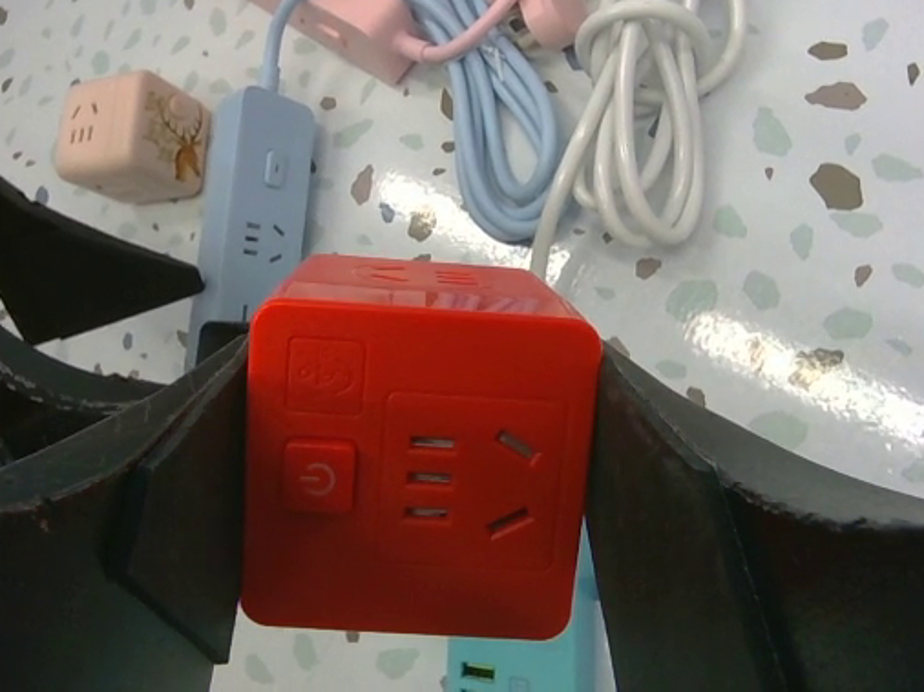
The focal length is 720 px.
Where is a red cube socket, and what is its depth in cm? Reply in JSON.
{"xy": [420, 391], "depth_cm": 11.8}
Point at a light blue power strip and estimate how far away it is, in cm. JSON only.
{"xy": [567, 663], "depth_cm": 25.0}
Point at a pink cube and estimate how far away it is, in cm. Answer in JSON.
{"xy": [132, 136], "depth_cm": 36.4}
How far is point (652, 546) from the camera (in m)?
0.094
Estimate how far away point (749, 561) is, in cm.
6.6
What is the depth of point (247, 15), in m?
0.429
